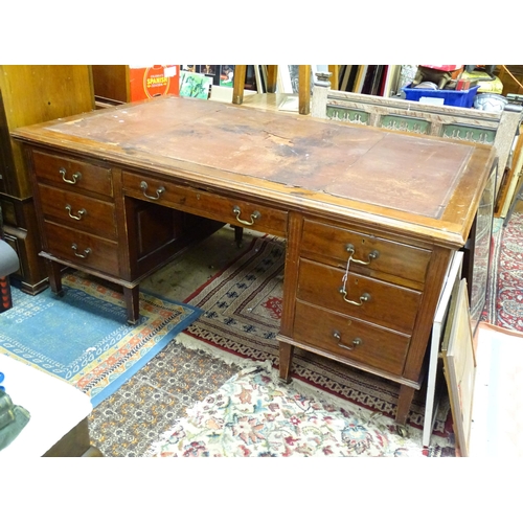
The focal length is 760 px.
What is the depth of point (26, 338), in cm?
317.6
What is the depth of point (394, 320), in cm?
264.7
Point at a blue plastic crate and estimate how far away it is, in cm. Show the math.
Location: (444, 94)
Opposite edges: (403, 90), (473, 97)
Size in pixels = √((473 - 403)² + (97 - 90)²) = 70 px
Physical size ≈ 38.2 cm
Distance from the camera = focal length · physical size / size in pixels = 760 · 38.2 / 70 = 414.7 cm
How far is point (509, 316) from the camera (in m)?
3.465
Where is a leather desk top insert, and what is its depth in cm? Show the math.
Location: (288, 198)
Opposite edges: (16, 135), (463, 244)
Size in pixels = √((463 - 16)² + (244 - 135)²) = 460 px
Physical size ≈ 171.7 cm
Distance from the camera = focal length · physical size / size in pixels = 760 · 171.7 / 460 = 283.7 cm
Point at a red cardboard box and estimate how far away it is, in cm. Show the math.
Location: (154, 82)
Opposite edges: (130, 85), (179, 77)
Size in pixels = √((179 - 130)² + (85 - 77)²) = 50 px
Physical size ≈ 27.0 cm
Distance from the camera = focal length · physical size / size in pixels = 760 · 27.0 / 50 = 410.4 cm
